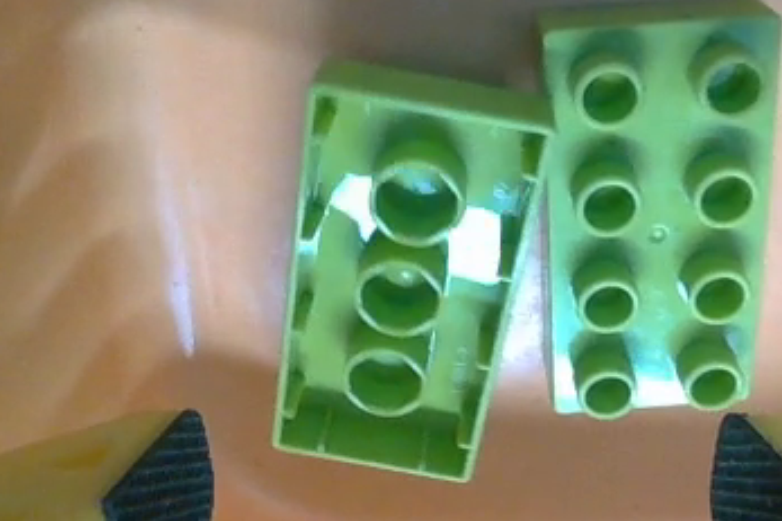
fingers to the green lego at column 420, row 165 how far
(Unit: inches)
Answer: 1.5
